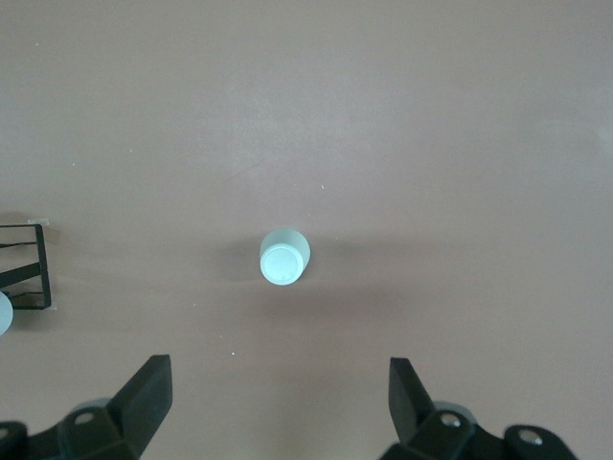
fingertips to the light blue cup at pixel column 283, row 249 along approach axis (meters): 0.32
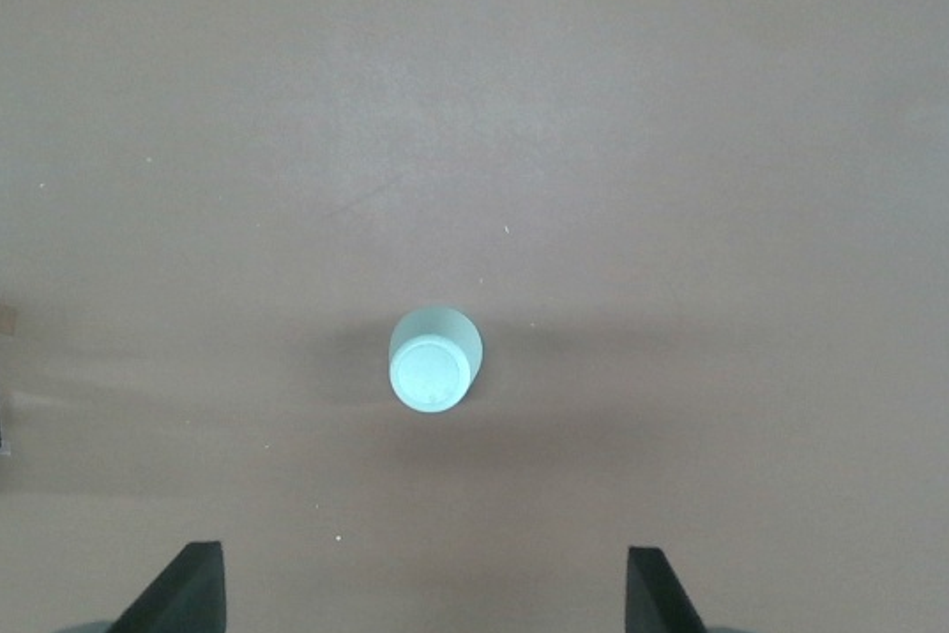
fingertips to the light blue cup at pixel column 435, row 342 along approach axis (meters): 0.31
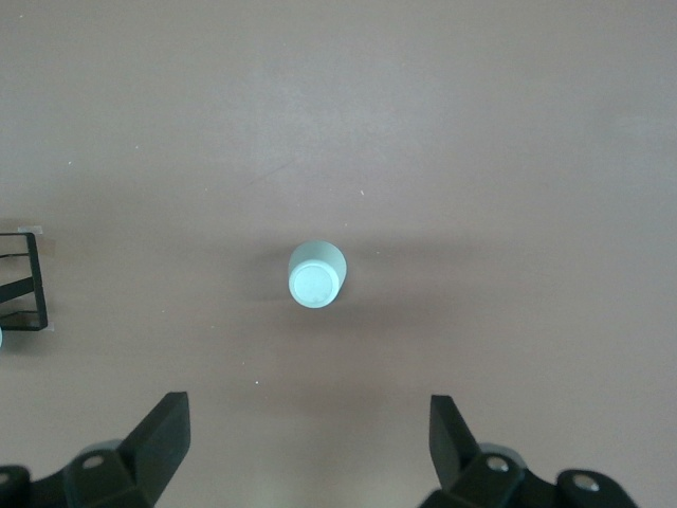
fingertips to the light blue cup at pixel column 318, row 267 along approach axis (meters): 0.29
